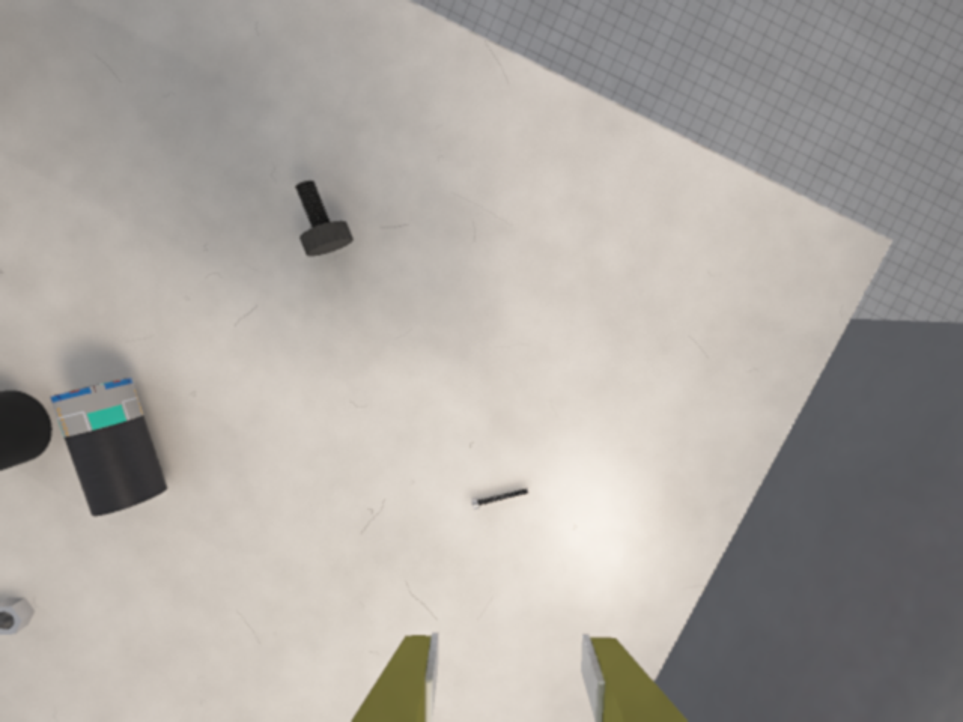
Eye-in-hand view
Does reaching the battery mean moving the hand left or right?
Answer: Left
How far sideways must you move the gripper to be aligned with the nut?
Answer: Left by 25.9 cm
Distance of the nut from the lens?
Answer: 27.0 cm
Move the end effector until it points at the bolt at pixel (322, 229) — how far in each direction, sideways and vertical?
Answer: Left by 8.1 cm, up by 13.1 cm
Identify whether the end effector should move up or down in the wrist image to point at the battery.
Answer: Up
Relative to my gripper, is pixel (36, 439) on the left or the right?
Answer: Left
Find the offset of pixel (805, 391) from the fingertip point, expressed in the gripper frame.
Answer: Right by 16.6 cm, up by 5.0 cm, forward by 13.3 cm
